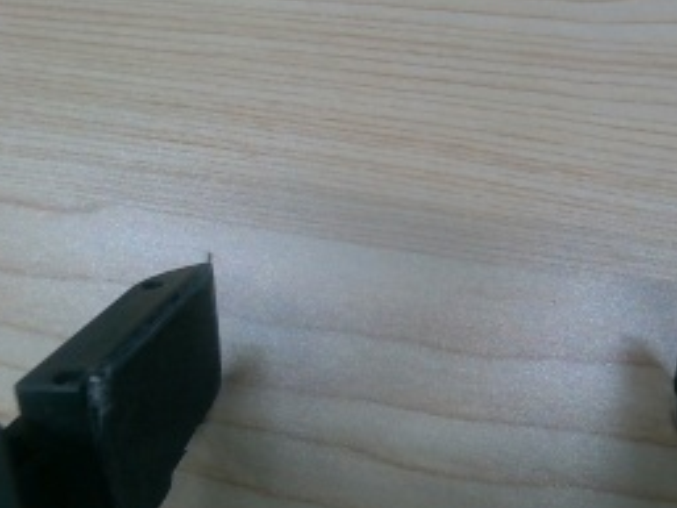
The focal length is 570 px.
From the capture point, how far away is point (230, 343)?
0.107 meters

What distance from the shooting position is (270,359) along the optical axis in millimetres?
104

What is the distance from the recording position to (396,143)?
0.416 ft

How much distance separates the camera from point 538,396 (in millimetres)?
96

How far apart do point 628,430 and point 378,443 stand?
0.140 feet

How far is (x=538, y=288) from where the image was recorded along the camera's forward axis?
4.19 inches

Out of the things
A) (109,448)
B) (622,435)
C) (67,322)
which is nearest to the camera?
(109,448)

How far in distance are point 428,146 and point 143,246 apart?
6.3 centimetres

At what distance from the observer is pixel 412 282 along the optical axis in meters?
0.110

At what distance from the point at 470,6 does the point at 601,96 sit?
0.042 m

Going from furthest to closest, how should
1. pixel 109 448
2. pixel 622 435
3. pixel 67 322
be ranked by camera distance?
pixel 67 322, pixel 622 435, pixel 109 448

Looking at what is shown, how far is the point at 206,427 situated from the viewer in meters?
0.100

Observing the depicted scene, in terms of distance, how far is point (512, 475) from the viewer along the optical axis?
0.296ft

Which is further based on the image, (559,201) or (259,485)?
(559,201)

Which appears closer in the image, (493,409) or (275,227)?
(493,409)

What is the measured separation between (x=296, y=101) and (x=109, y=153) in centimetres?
4.3

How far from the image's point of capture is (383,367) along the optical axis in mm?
102

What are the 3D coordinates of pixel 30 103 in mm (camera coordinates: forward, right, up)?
(141, -71, 35)

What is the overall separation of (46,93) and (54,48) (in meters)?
0.015

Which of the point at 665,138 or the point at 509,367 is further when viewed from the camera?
the point at 665,138

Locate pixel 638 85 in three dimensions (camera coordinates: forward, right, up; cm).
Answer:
(13.0, 7.1, 4.0)

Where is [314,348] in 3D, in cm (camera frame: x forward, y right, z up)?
(10.5, -0.4, -1.7)

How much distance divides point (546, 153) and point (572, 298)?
1.38 inches
